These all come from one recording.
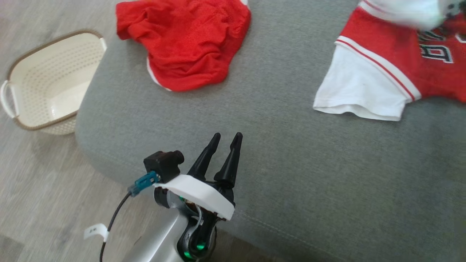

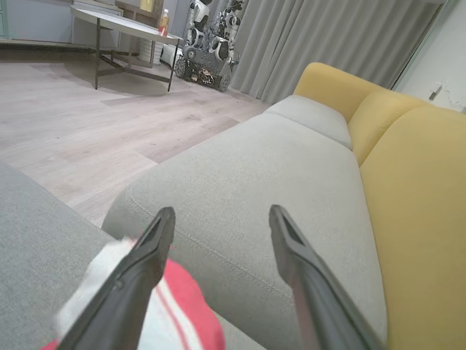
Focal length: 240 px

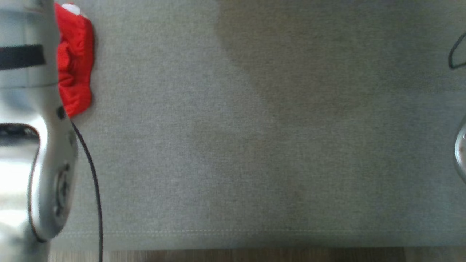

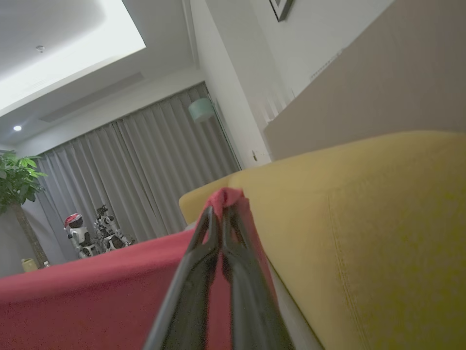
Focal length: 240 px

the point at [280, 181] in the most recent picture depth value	55 centimeters
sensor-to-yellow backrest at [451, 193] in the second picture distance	50 centimeters
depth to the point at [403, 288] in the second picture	46 centimeters
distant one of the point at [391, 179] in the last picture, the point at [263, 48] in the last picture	the point at [263, 48] in the last picture
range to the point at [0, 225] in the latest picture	251 centimeters
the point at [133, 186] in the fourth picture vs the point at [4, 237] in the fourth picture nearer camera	the point at [4, 237] in the fourth picture
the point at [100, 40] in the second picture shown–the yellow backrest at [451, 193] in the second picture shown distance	280 centimeters
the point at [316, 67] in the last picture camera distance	125 centimeters
